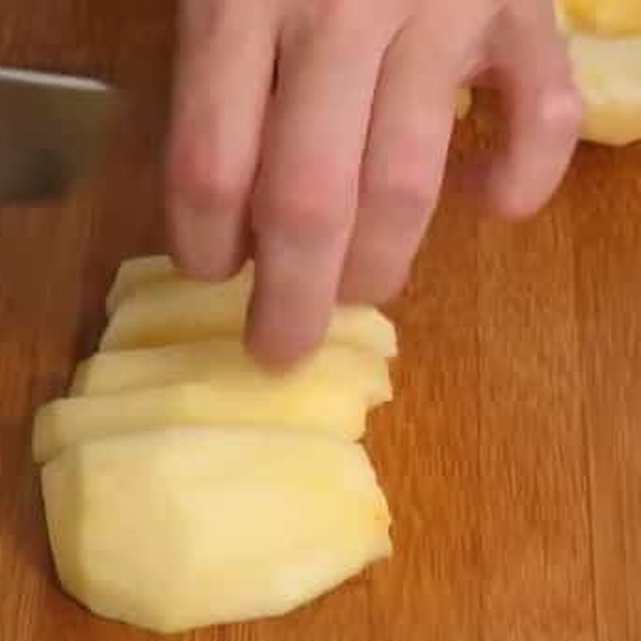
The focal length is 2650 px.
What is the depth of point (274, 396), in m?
0.520
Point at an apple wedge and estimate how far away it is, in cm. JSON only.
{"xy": [201, 409], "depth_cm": 51.7}
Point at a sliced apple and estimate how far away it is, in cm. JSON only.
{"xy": [210, 524], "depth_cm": 50.1}
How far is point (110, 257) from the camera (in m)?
0.561
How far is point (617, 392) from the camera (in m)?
0.543
